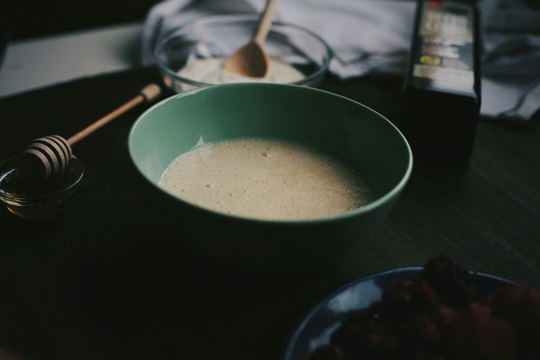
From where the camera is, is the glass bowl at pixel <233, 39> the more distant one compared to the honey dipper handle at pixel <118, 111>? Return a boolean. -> True
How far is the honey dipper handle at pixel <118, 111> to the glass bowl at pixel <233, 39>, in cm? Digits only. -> 21.2
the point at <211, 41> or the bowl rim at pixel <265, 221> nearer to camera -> bowl rim at pixel <265, 221>
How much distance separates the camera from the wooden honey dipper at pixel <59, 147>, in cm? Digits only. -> 57.3
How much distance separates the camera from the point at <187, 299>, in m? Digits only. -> 0.516
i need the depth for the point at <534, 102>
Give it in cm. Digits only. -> 74.9
